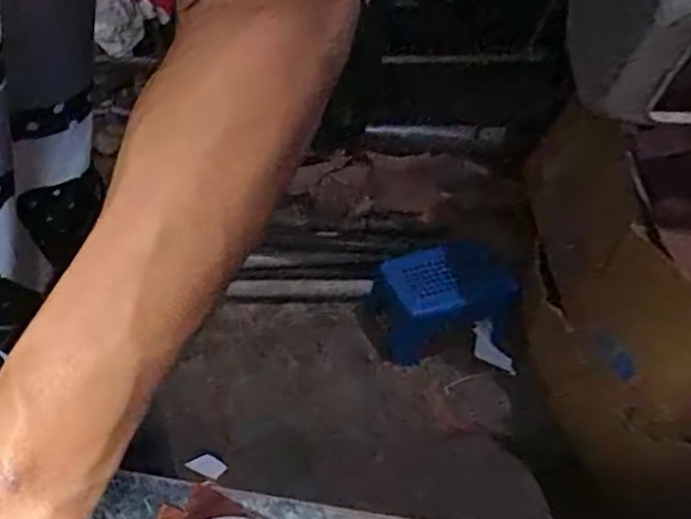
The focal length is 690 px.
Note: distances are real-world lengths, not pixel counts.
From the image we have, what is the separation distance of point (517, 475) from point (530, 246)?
464mm

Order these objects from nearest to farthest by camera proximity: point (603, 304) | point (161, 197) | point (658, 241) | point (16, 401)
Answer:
point (16, 401) < point (161, 197) < point (658, 241) < point (603, 304)

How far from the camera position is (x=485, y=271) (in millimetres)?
1675

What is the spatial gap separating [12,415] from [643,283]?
4.053ft

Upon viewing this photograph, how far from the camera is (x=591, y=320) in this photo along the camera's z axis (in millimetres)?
1396

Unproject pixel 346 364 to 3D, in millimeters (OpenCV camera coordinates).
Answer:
(-9, 233, 1559)

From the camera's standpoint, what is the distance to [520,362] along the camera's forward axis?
153.4 cm

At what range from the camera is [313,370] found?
1554 millimetres

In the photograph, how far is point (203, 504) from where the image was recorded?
1.135 feet

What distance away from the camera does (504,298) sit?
63.24 inches

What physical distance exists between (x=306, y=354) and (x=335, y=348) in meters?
0.064

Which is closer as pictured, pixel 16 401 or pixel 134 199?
pixel 16 401

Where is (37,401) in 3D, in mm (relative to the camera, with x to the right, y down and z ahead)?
(-105, 49, 219)

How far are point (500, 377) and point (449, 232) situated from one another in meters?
0.383

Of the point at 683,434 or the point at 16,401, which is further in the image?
the point at 683,434

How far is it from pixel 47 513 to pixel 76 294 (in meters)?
0.077

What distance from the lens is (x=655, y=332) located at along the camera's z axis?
127.2cm

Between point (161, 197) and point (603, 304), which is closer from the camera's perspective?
point (161, 197)

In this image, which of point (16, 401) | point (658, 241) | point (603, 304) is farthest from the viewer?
point (603, 304)

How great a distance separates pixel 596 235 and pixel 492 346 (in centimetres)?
33.6

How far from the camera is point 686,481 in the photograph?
121.9 cm

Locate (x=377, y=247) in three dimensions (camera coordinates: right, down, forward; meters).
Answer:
(0.059, -0.024, 1.708)

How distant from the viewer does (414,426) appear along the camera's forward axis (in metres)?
1.476
